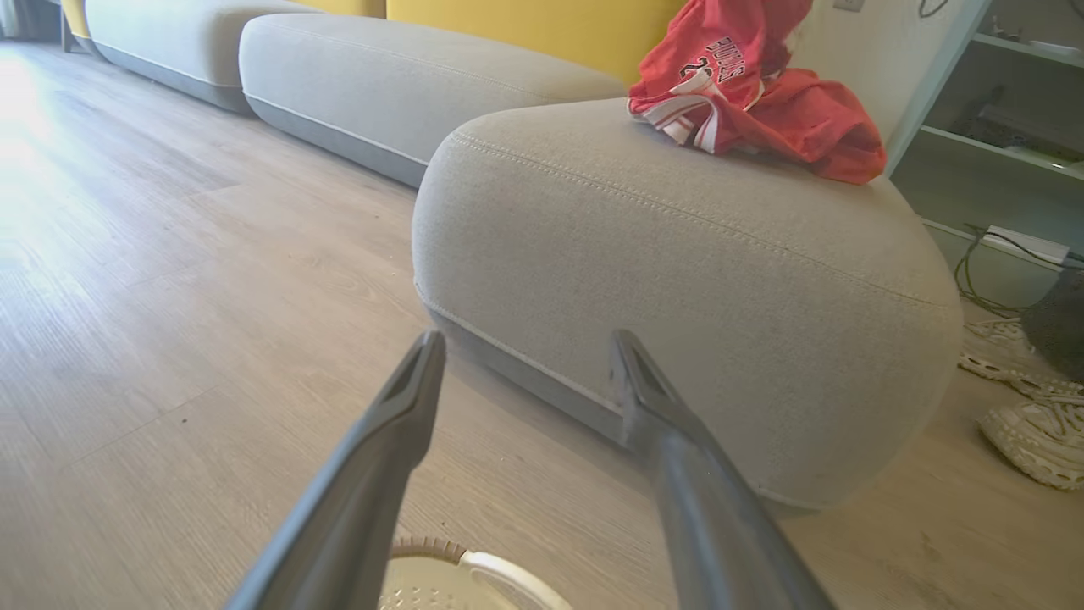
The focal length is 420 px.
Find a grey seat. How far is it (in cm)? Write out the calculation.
Position in the image: (678, 280)
Endpoints: (422, 185), (948, 384)
Apparent span = sqrt((948 - 422)^2 + (384 - 185)^2) = 562 px
Actual span: about 53.8 cm
Depth = focal length * actual span / apparent span = 420 * 53.8 / 562 = 40.2 cm
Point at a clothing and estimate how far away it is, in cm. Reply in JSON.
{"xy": [762, 102], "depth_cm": 41.2}
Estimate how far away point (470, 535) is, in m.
0.432
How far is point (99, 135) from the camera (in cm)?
114.0
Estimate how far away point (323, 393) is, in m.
0.552
